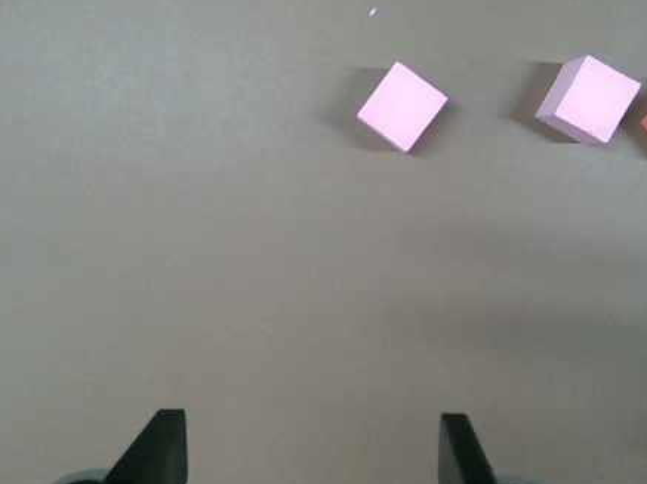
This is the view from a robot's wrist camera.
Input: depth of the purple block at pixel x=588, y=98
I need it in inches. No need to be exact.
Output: Close to 21 in.
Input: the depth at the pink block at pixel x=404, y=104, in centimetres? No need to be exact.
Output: Maybe 54 cm.
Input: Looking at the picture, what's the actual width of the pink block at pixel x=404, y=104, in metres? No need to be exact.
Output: Looks like 0.06 m.
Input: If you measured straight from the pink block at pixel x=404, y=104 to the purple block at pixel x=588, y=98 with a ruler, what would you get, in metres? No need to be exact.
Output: It's about 0.17 m.
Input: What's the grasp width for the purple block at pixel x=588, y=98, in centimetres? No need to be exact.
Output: About 8 cm, judging by the image.
